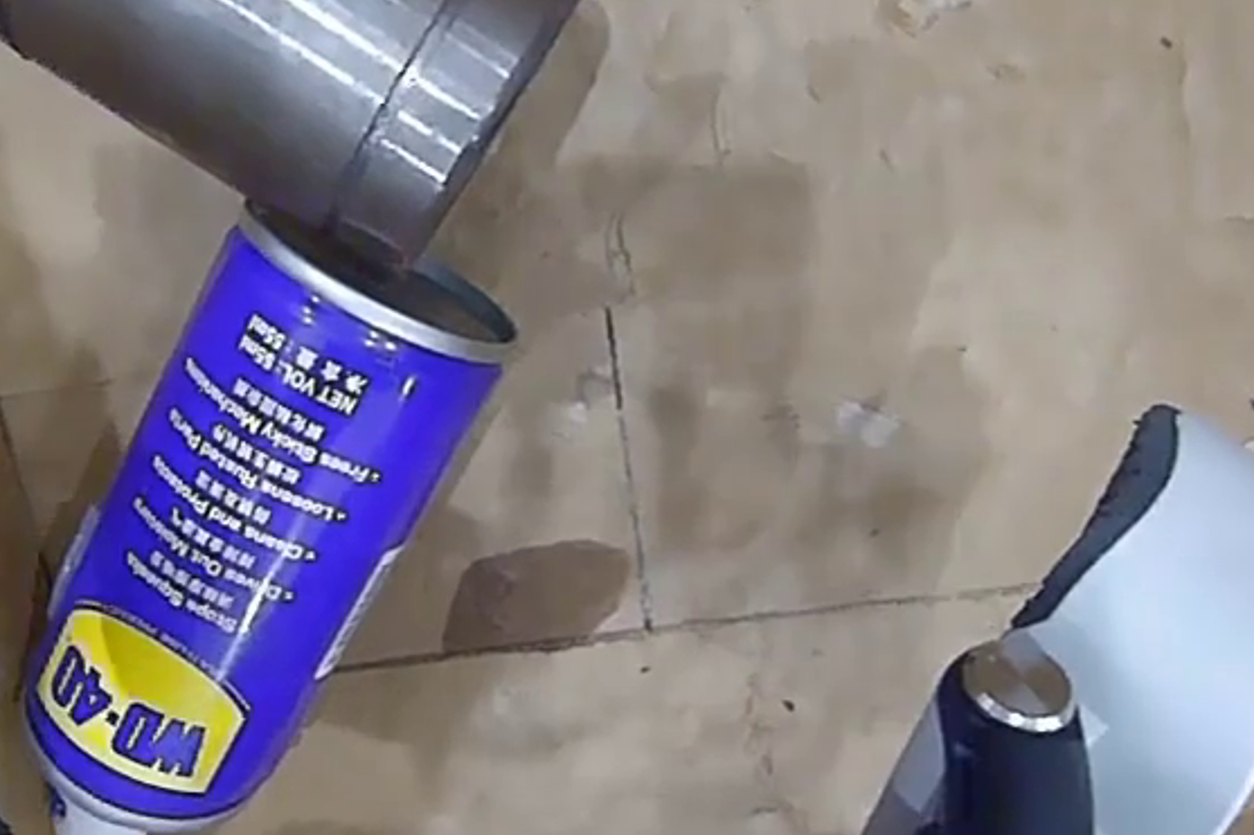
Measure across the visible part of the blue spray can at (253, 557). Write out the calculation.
Actual span ≈ 3.9 cm
Edges: (110, 486), (362, 612)
Apparent span = √((362 − 110)² + (612 − 486)²) = 282 px
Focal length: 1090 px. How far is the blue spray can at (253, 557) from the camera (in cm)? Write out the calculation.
Distance from the camera = focal length × actual span / apparent span = 1090 × 3.9 / 282 = 15.1 cm
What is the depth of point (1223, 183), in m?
0.168
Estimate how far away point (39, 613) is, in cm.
19.8
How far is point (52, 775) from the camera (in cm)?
16.2
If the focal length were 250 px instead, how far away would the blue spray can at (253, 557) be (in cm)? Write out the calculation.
Distance from the camera = focal length × actual span / apparent span = 250 × 3.9 / 282 = 3.5 cm
